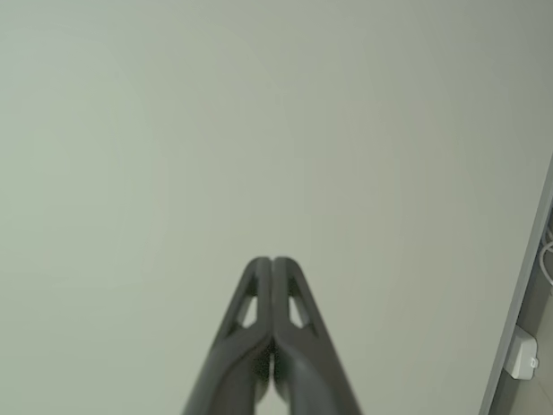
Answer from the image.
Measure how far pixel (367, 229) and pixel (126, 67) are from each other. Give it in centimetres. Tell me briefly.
Straight-line distance, pixel (367, 229) to pixel (126, 67): 47.3 centimetres.
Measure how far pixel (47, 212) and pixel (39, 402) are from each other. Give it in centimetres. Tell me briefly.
Straight-line distance, pixel (47, 212) to pixel (39, 402): 48.4 centimetres.
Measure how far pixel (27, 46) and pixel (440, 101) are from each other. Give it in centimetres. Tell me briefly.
Straight-line distance, pixel (27, 46) to pixel (440, 101): 63.7 centimetres.
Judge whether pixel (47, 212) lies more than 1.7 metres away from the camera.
no
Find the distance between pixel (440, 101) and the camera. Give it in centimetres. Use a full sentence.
Measured from the camera, pixel (440, 101) is 69.9 centimetres away.
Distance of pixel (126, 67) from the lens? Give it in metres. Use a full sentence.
The camera is separated from pixel (126, 67) by 0.690 metres.
